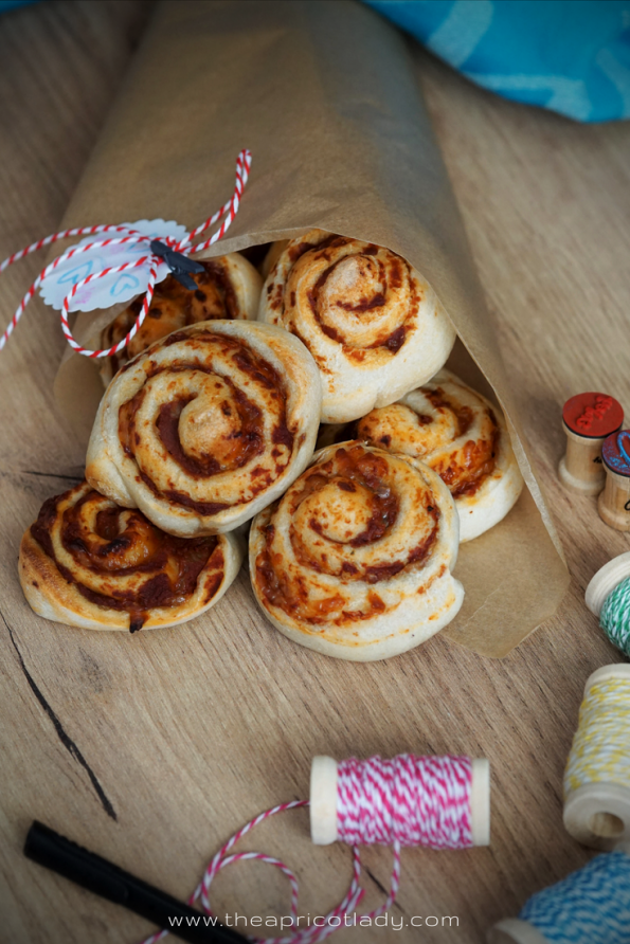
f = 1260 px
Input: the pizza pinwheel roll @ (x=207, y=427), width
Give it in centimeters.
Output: 7.2
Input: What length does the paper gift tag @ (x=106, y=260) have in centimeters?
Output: 5.1
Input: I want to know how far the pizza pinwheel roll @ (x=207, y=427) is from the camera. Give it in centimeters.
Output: 35.8
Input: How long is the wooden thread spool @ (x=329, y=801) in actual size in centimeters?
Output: 4.7
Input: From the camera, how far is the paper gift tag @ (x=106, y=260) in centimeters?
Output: 41.0
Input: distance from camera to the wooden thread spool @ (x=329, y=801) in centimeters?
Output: 33.2
